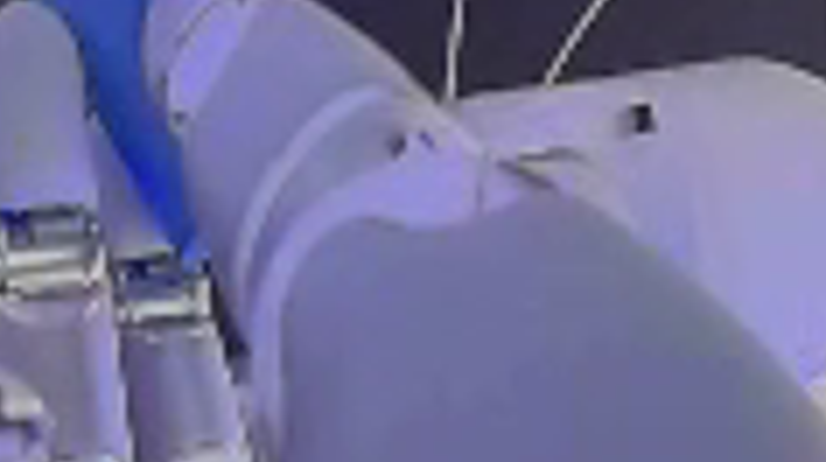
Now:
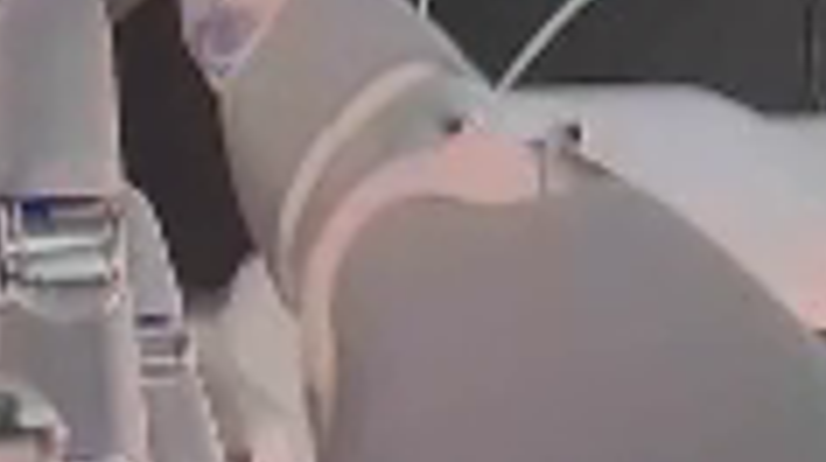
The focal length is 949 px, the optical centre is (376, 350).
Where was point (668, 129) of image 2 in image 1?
[729, 102]
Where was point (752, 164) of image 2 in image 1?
[818, 129]
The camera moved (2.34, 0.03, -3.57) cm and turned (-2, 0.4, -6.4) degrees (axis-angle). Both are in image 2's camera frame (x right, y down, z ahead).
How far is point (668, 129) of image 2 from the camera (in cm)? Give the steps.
In image 1: (729, 102)
Lens distortion: too large to triangulate
Estimated depth ≈ 36.1 cm
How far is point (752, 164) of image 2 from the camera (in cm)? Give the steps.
In image 1: (818, 129)
Lens distortion: too large to triangulate
Estimated depth ≈ 37.7 cm
